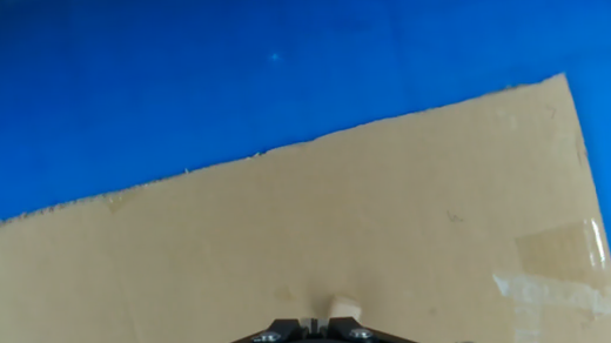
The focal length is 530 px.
**Question:** Give me the depth of point (276,60).
a. 0.392 meters b. 0.846 meters
**Answer:** a

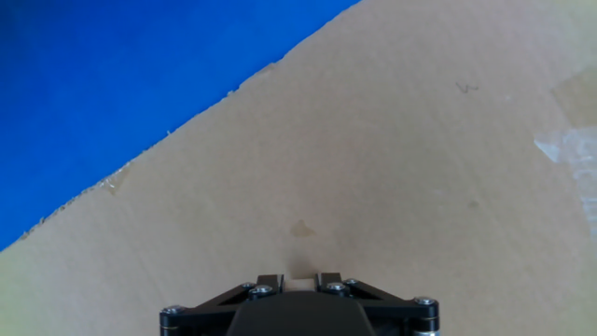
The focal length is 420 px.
**Question:** Give me the depth of point (58,21).
a. 0.303 meters b. 0.613 meters
**Answer:** a

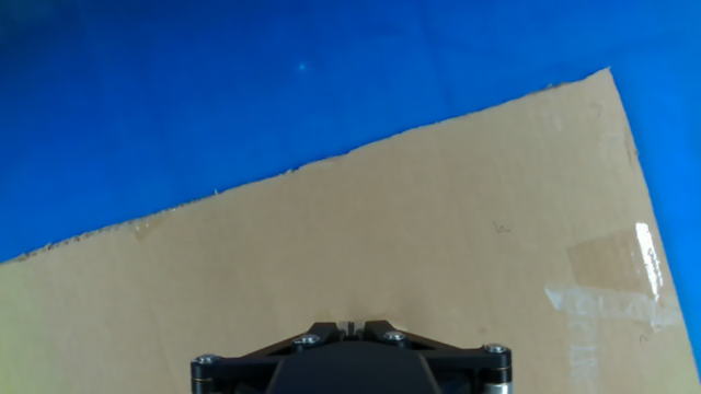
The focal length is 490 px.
**Question:** Give me the depth of point (326,176).
a. 0.343 meters b. 0.661 meters
**Answer:** a

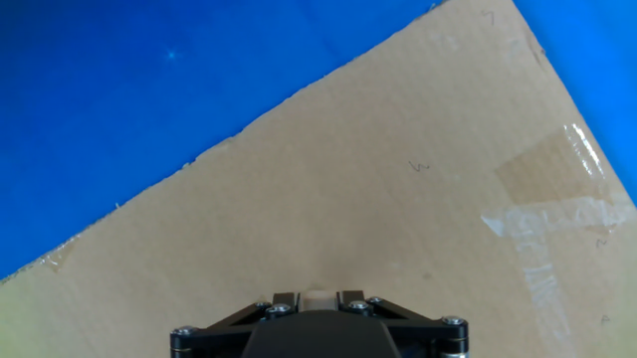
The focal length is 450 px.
**Question:** Give me the depth of point (154,189).
a. 0.638 meters b. 0.294 meters
**Answer:** b

